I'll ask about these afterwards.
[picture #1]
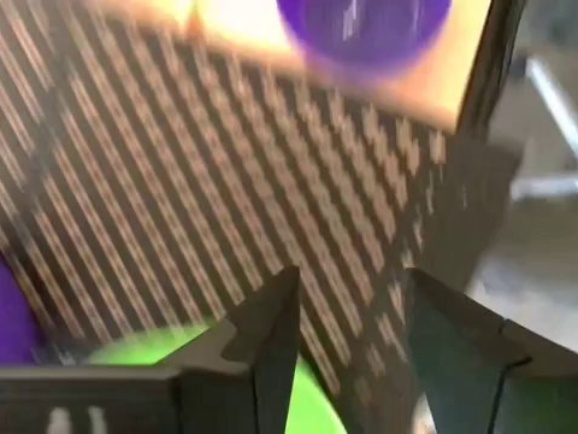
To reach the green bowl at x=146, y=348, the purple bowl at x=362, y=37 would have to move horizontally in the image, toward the left.
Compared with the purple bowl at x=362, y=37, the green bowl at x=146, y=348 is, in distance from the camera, closer.
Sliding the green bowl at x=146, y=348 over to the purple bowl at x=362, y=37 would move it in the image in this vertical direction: up.
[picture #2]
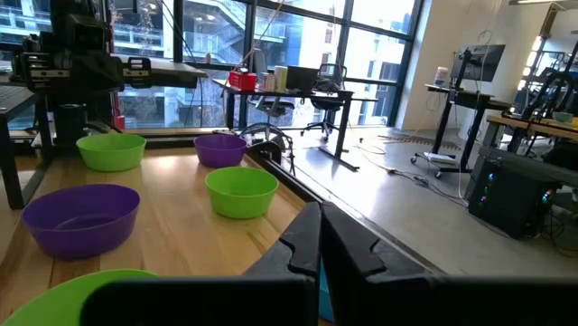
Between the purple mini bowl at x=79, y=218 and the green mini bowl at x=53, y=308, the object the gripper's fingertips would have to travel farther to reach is the purple mini bowl.
